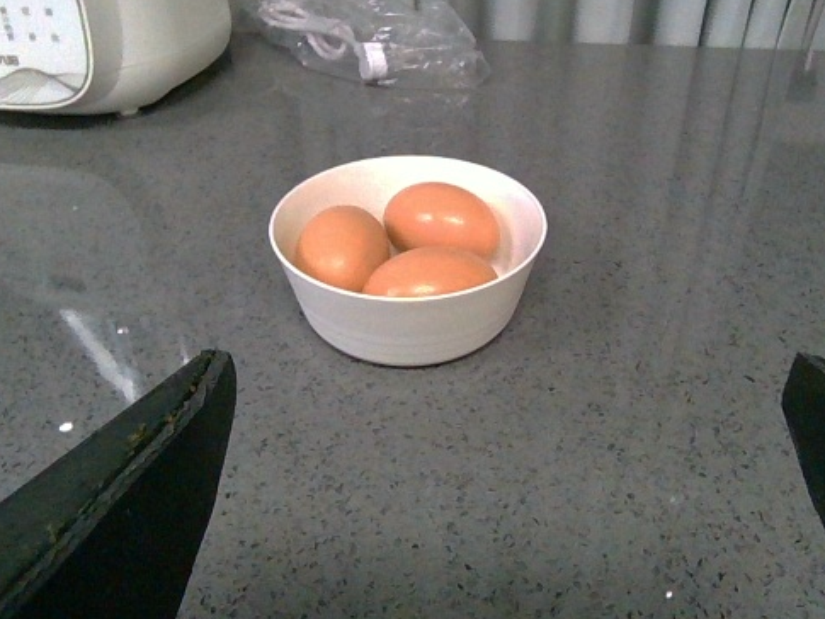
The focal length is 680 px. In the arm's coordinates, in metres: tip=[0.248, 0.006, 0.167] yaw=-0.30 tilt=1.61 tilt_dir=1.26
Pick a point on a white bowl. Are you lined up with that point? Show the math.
White bowl: at (409, 315)
Going straight down, the gripper lands: below the picture
Error right in the picture ≈ -0.022 m
Error up in the picture ≈ 0.129 m
Picture right, in the arm's axes = (cos(yaw), sin(yaw)) = (cos(-0.30), sin(-0.30)) = (0.955, -0.296)
Picture up, in the arm's axes = (-sin(yaw), cos(yaw)) = (0.296, 0.955)
Move = error right · picture right + error up · picture up = -0.022 · (0.955, -0.296) + 0.129 · (0.296, 0.955) = (0.017, 0.130) m
Goal = tip + move = (0.248, 0.006) + (0.017, 0.130) = (0.265, 0.136) m
Length of the move = √(0.017² + 0.130²) = 0.131 m
Lined up (within 0.02 m)? 0.131 ≥ 0.02, so no
